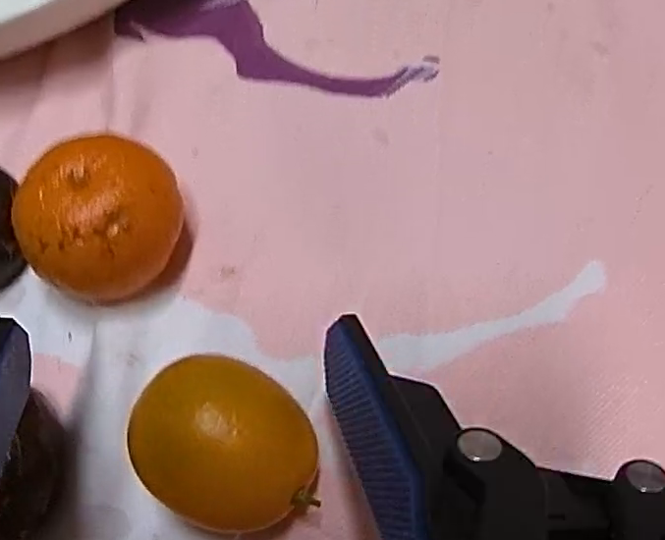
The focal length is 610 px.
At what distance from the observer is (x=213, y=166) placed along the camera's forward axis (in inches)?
6.94

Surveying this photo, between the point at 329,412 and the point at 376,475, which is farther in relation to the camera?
the point at 329,412

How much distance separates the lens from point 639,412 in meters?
0.134

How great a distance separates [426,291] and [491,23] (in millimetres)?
104

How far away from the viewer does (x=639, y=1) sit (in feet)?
0.643

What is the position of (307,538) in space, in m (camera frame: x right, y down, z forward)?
(-0.003, 0.061, 0.128)

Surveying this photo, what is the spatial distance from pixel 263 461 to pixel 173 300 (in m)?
0.061

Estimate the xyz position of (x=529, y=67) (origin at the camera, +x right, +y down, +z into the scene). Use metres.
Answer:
(0.068, -0.063, 0.185)

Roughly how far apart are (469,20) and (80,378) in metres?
0.170

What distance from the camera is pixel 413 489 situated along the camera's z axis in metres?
0.081

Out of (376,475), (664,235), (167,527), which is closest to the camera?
(376,475)

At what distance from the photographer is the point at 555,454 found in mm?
133

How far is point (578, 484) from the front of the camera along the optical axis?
0.088 m

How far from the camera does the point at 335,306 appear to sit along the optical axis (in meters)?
0.155

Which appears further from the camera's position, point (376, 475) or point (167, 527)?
point (167, 527)

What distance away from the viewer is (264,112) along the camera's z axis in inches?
7.27

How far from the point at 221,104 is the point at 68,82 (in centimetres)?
6.1

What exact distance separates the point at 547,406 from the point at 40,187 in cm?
13.6

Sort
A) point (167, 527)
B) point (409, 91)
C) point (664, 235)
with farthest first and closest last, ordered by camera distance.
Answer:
point (409, 91) > point (664, 235) > point (167, 527)

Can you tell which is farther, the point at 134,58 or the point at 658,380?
the point at 134,58

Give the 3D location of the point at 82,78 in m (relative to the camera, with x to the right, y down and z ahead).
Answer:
(-0.089, -0.069, 0.195)

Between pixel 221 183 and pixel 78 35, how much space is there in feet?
0.314

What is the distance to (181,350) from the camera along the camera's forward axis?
0.151 m
